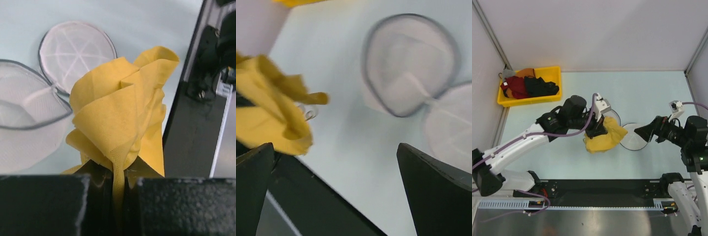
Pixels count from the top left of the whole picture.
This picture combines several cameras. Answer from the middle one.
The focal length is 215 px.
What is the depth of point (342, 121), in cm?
48.9
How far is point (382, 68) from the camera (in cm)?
39.6
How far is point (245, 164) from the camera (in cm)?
10.3
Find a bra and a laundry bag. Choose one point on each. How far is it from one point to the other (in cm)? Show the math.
Bra: at (261, 104), depth ≈ 21.1 cm
Laundry bag: at (412, 63), depth ≈ 38.2 cm
Gap in the image plane ≈ 22.7 cm
Depth gap = 38.2 − 21.1 = 17.1 cm
Distance = √(gap in the image plane² + depth gap²) = √(22.7² + 17.1²) = 28.4 cm
